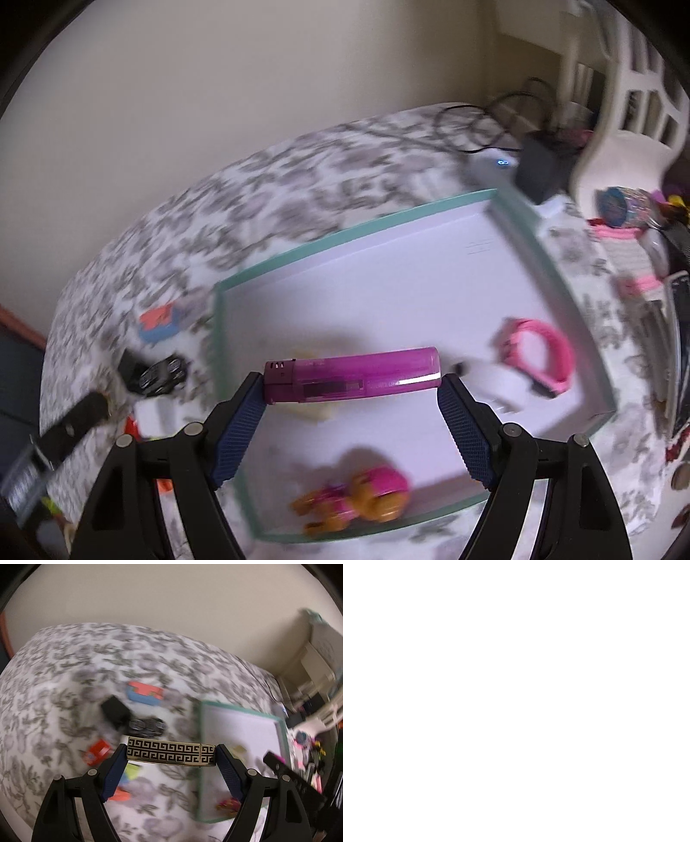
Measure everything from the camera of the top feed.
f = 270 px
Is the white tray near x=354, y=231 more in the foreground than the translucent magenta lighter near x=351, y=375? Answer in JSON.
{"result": false}

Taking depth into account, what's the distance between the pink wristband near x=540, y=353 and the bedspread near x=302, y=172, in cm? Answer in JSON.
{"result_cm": 35.0}

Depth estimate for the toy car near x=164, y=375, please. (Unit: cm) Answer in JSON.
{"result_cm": 22.0}

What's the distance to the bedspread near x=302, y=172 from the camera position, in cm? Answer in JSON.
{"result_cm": 33.2}

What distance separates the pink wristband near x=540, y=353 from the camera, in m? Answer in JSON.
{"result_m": 0.171}

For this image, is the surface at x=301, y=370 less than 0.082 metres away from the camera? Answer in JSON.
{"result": false}

